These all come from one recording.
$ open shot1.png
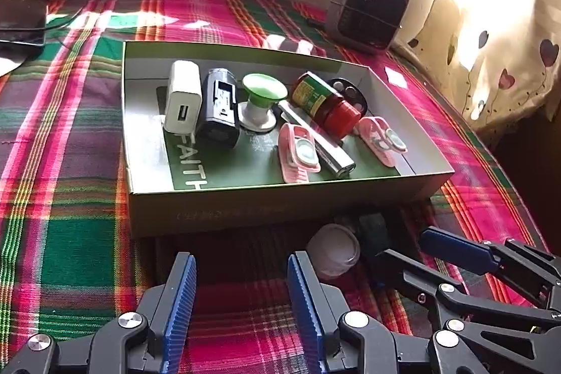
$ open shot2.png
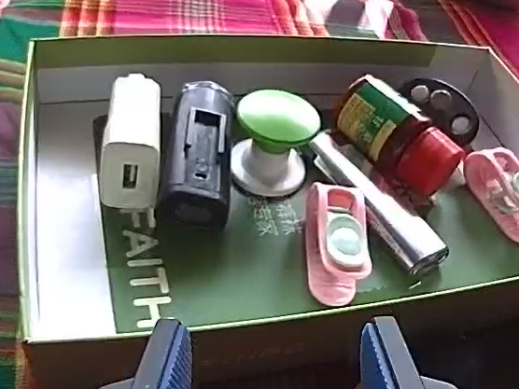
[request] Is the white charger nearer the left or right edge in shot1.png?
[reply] left
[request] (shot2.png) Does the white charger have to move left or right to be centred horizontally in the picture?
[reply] right
